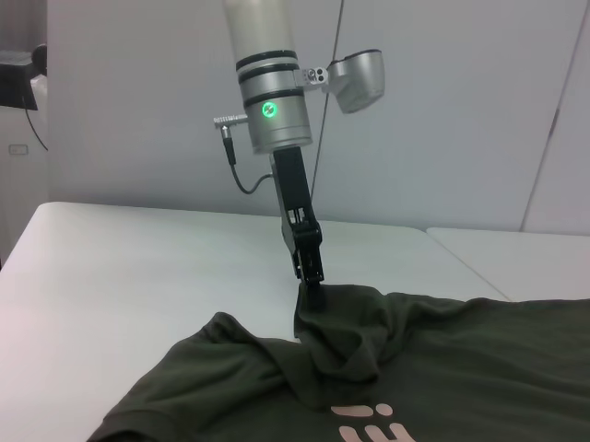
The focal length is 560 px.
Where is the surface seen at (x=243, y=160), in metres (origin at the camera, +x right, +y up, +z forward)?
(-0.087, 0.095, 0.854)

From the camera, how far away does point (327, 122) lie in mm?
853

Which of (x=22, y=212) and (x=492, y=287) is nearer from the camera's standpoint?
(x=492, y=287)

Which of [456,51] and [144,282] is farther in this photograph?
[456,51]

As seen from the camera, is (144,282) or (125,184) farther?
(125,184)

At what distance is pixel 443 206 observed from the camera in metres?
0.948

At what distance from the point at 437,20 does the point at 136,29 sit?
0.426 m

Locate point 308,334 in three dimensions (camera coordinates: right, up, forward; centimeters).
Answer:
(0.7, -10.2, 50.8)

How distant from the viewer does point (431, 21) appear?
0.821m

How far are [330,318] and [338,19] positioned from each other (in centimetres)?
45.7

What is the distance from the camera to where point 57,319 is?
517 millimetres

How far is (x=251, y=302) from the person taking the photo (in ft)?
1.969

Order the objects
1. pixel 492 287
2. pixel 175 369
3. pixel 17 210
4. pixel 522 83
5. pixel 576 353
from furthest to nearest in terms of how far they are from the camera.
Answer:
pixel 17 210 > pixel 522 83 > pixel 492 287 > pixel 576 353 > pixel 175 369

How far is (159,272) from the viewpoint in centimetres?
64.0

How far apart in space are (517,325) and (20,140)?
1.346m

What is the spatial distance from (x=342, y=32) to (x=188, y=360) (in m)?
0.536

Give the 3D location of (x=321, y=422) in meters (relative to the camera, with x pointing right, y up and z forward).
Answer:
(0.016, -0.152, 0.428)

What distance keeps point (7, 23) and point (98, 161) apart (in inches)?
56.82

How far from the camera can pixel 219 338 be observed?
0.495 m

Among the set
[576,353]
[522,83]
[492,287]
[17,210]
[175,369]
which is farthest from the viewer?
[17,210]

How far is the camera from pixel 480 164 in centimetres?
93.0

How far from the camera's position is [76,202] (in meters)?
0.837

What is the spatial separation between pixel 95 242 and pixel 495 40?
2.111ft
